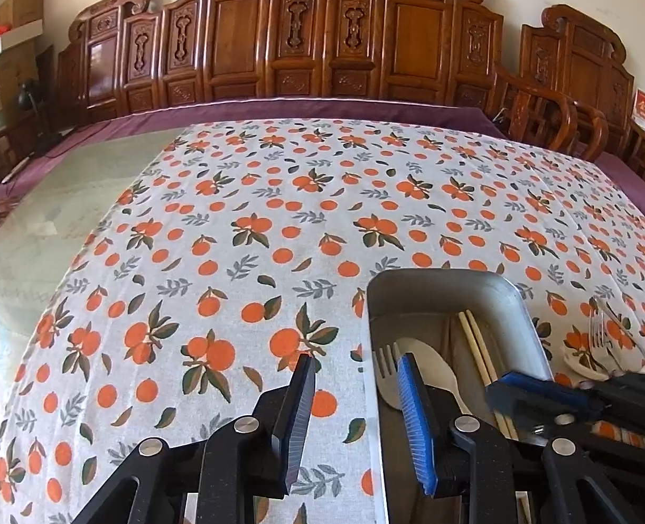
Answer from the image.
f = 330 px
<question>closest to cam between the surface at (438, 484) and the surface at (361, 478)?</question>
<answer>The surface at (438, 484), I think.</answer>
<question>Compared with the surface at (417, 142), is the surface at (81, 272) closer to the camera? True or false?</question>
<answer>true</answer>
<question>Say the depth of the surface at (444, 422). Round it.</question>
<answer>8 centimetres.</answer>
